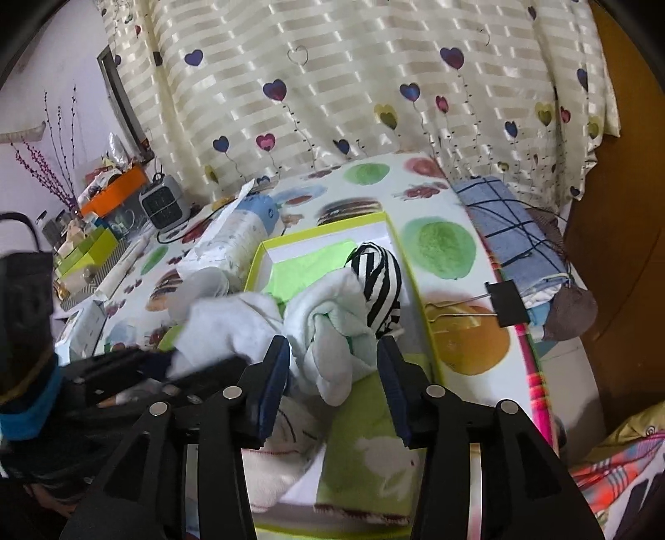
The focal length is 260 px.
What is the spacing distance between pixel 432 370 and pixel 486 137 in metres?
0.678

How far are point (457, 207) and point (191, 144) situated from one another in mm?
691

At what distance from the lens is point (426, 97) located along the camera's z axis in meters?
0.451

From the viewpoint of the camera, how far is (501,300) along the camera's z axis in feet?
0.619

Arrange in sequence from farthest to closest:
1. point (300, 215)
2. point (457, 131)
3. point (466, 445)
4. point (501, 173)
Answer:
point (501, 173) → point (457, 131) → point (300, 215) → point (466, 445)

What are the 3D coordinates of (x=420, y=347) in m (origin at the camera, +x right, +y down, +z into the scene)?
(0.063, 0.048, 0.167)

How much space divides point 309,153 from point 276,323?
1.995 ft

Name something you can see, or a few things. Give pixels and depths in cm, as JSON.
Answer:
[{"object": "yellow-rimmed box", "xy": [415, 320], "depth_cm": 18.7}, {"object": "green cloth", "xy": [308, 270], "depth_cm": 20.9}, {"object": "fruit-print tablecloth", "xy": [441, 245], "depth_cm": 25.7}, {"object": "striped sock ball", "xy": [378, 287], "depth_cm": 16.0}]

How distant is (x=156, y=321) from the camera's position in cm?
30.8

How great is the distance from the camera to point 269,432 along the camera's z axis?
7.2 centimetres

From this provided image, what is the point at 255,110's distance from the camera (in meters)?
0.536

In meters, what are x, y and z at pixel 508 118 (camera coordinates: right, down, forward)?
(0.469, -0.421, 0.449)

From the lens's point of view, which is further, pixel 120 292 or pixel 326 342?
pixel 120 292

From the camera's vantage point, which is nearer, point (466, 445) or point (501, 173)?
point (466, 445)

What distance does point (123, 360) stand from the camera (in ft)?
0.400

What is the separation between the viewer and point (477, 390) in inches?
5.76

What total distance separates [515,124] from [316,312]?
734 millimetres

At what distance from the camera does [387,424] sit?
0.404 feet
